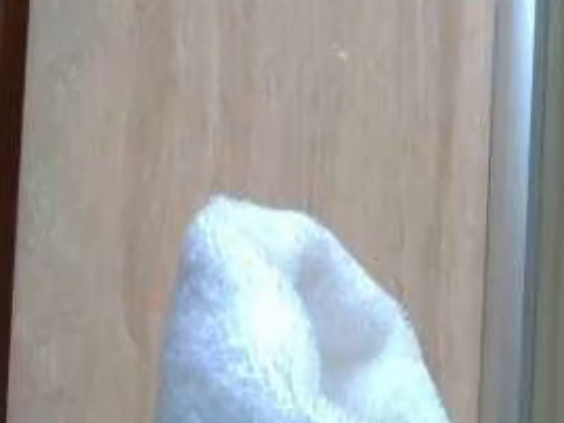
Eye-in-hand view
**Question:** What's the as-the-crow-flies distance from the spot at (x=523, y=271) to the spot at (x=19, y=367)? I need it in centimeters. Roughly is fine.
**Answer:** About 50 cm, straight-line.

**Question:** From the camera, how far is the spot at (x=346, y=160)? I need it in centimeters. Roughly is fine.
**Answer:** The spot at (x=346, y=160) sits about 57 cm away.

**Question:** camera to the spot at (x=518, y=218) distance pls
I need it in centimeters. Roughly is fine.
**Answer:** Close to 70 cm.

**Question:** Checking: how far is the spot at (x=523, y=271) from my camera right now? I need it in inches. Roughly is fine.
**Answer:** The depth is 27 in.

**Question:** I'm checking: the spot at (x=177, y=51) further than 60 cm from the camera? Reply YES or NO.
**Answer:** NO

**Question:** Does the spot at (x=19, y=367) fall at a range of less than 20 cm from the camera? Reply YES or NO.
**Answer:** NO

